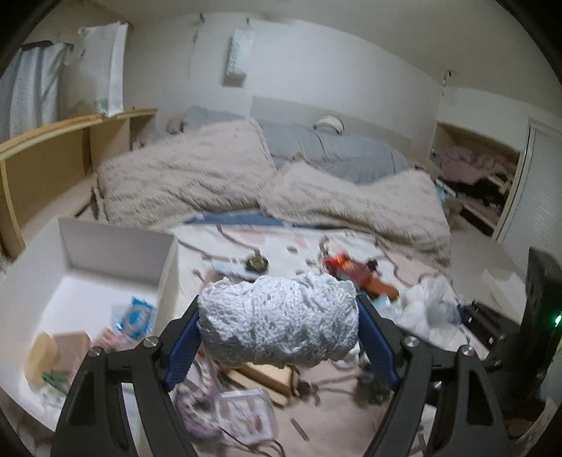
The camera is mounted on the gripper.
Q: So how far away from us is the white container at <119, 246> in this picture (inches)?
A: 11.4 inches
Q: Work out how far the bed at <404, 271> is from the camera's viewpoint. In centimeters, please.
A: 51.2 centimeters
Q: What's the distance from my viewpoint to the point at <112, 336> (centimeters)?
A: 20.8 centimeters
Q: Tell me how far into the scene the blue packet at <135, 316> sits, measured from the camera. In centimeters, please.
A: 24.3 centimeters
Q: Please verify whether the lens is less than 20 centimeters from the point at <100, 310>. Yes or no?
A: no
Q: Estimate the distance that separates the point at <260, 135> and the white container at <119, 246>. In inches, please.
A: 27.4 inches
